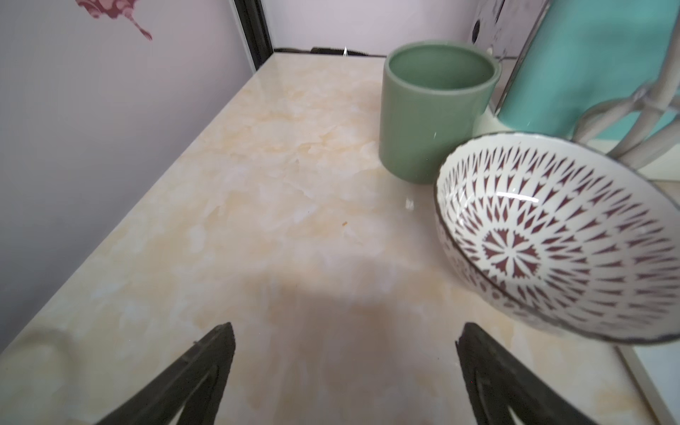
Prompt: The green cup at pixel (430, 121) — how wide is it in reality?
[1] 4.0 centimetres
[2] 7.0 centimetres
Response: 2

Prompt: What's the range from the camera to the patterned bowl at pixel (552, 239)?
[1] 7.9 centimetres
[2] 14.7 centimetres
Response: 2

Prompt: Please determine how far apart the green cup at pixel (430, 121) and the patterned bowl at pixel (552, 239) are.
[1] 5.7 centimetres
[2] 10.2 centimetres
Response: 2

